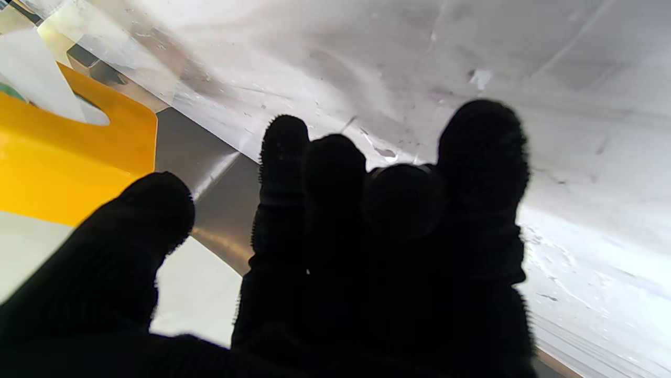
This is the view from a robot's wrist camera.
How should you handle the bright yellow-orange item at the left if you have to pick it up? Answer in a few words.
Grip it gently, without crushing it.
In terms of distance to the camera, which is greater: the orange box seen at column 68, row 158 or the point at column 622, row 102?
orange box seen at column 68, row 158
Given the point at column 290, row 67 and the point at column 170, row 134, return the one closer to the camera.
point at column 290, row 67
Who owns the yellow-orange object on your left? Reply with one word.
Unknown
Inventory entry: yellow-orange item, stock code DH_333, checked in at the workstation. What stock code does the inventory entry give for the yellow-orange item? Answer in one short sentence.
The stock code is DH_333.
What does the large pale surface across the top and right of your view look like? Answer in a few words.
Whitish-grey, scuffed and marked.
